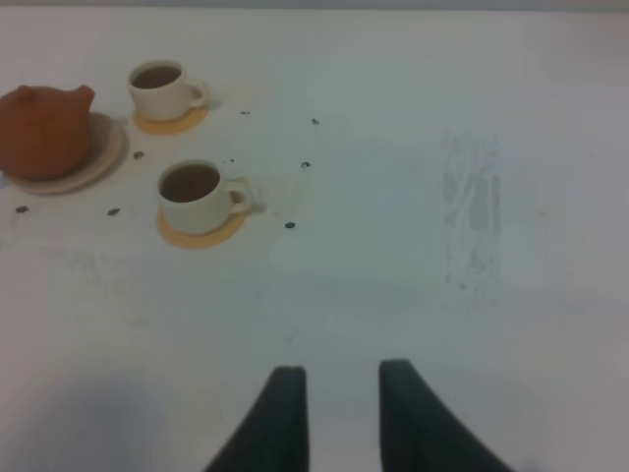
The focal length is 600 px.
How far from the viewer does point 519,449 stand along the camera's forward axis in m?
0.349

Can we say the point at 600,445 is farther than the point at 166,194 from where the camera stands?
No

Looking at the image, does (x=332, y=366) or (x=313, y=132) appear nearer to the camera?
(x=332, y=366)

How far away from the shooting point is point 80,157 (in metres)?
0.534

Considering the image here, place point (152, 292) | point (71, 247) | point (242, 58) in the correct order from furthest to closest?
point (242, 58) > point (71, 247) > point (152, 292)

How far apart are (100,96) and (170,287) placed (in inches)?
10.96

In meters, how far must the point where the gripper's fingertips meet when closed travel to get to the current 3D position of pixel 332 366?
0.279

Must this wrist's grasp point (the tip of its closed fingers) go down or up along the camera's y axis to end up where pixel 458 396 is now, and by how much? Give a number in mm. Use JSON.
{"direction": "down", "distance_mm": 69}

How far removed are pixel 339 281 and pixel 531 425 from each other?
0.158 m

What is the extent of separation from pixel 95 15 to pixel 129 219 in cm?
36.9

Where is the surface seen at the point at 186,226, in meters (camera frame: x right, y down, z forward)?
(-0.101, -0.008, 0.464)

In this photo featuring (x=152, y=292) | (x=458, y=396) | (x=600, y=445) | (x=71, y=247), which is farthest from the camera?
(x=71, y=247)

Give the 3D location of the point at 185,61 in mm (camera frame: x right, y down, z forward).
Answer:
(-144, -192, 658)

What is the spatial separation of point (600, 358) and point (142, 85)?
45.1 centimetres

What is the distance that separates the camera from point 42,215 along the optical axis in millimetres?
514

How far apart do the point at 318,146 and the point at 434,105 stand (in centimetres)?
12.0

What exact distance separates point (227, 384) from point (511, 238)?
0.234 metres

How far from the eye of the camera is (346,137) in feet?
1.801

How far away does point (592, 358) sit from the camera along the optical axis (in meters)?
0.383

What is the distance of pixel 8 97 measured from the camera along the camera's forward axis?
51.4cm

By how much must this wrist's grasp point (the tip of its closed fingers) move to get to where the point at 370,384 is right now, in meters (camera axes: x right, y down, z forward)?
(0.031, 0.064, 0.263)

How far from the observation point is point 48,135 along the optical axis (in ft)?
1.651

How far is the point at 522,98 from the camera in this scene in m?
0.564

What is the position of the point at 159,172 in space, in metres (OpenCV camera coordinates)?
(-0.141, -0.058, 0.539)

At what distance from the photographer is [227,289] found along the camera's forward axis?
44.4 centimetres

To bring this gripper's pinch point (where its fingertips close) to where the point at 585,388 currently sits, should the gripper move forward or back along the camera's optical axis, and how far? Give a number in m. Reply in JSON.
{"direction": "back", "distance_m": 0.021}

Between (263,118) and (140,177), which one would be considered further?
(263,118)
